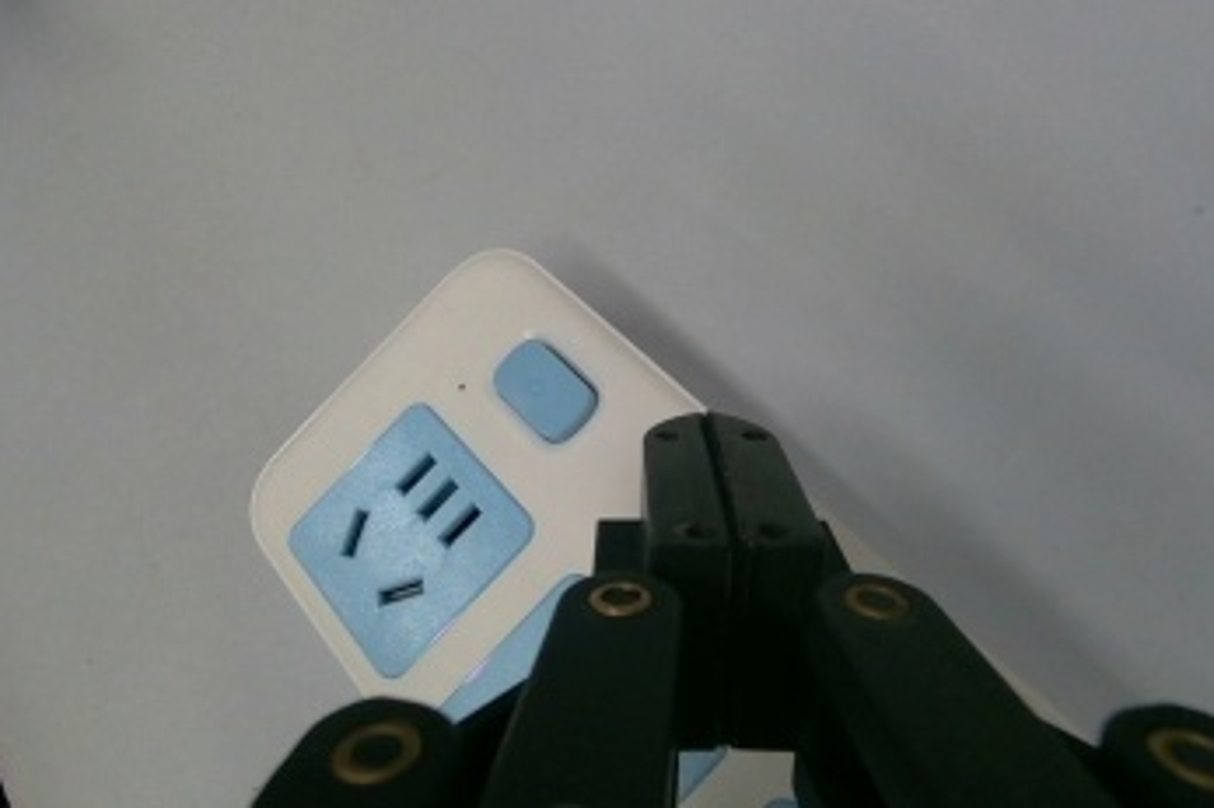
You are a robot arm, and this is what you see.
[request] Width across the blue switch button, please.
[reply] 11 millimeters.
[request] Please tell me the depth of the blue switch button as seen from the camera.
[reply] 125 millimeters.
